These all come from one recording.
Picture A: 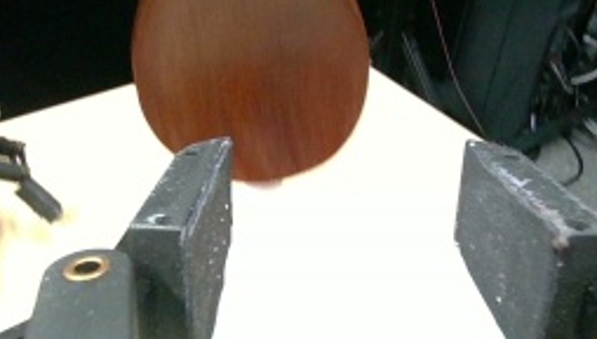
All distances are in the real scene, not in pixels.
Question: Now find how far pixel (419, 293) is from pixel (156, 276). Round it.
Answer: The distance is about 35 cm.

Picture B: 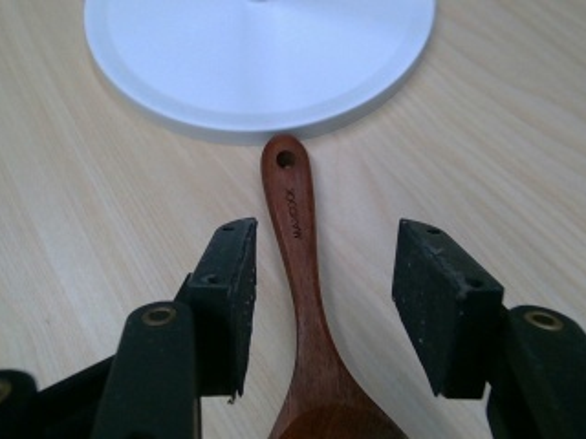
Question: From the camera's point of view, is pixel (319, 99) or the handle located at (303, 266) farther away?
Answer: Pixel (319, 99) is farther.

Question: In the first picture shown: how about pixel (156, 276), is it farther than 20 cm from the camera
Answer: No

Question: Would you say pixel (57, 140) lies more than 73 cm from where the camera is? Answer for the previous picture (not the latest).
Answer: No

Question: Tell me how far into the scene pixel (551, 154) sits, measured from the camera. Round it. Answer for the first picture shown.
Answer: Estimated at 145 cm.

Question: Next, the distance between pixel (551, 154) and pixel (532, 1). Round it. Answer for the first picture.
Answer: The distance is about 49 cm.

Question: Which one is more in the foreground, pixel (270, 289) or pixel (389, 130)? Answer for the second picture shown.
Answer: Pixel (270, 289) is closer.

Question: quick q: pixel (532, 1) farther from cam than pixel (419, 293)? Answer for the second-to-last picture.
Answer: Yes

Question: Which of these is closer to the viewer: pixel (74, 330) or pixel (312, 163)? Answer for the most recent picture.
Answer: The nearer one is pixel (74, 330).

